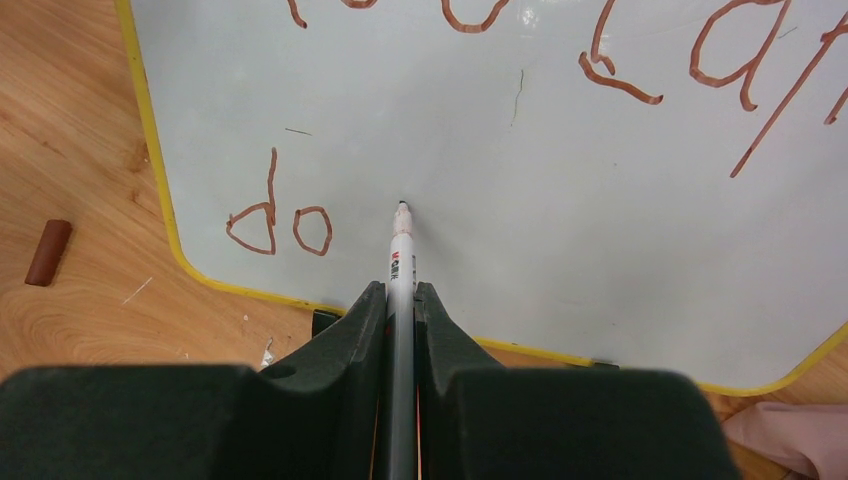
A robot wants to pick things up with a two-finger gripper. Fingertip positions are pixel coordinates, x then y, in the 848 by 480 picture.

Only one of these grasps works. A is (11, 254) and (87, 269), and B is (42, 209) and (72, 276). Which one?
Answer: A

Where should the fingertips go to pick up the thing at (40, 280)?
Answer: [[27, 250], [78, 256]]

